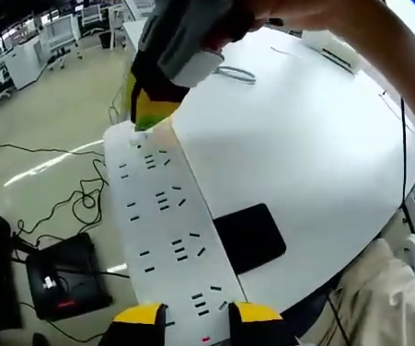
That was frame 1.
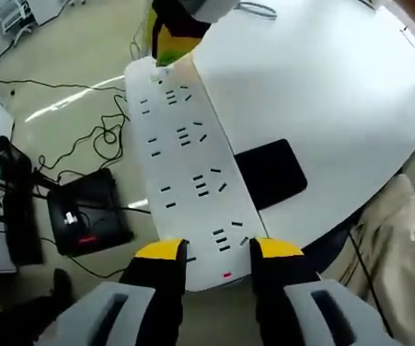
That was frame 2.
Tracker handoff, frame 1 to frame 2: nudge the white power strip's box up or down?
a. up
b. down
a
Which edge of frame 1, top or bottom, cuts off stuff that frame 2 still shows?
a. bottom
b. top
a
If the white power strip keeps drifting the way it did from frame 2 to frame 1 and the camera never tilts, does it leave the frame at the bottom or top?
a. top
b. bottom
b
